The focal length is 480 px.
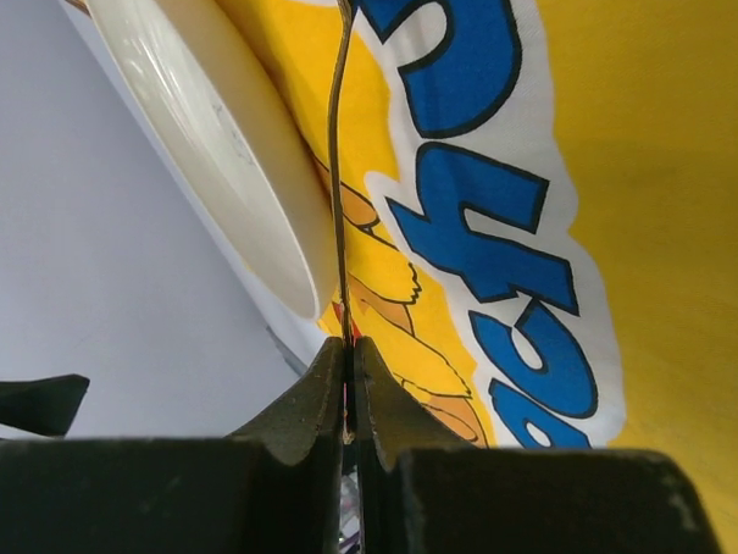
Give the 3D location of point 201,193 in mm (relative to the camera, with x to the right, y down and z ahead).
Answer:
(-114, -57, 323)

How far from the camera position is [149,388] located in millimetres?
803

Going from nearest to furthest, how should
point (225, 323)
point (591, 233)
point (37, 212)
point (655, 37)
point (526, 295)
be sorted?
point (655, 37) < point (591, 233) < point (526, 295) < point (37, 212) < point (225, 323)

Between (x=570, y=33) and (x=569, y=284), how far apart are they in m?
0.05

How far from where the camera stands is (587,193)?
0.281 ft

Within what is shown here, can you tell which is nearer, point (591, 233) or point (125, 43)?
point (591, 233)

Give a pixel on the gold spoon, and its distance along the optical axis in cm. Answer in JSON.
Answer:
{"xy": [336, 165], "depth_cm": 14.7}

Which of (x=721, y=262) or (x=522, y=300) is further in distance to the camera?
(x=522, y=300)

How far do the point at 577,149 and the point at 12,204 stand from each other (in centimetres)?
76.0

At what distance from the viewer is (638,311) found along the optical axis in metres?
0.09

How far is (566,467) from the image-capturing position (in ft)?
0.11

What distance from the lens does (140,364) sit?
78.3 centimetres

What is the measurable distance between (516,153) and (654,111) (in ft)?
0.09

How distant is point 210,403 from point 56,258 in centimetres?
35.9

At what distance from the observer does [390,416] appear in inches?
3.36

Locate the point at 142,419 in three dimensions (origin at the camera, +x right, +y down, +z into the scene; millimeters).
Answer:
(-390, 245, 811)

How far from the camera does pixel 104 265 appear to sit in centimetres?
71.1

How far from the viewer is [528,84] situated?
82 millimetres
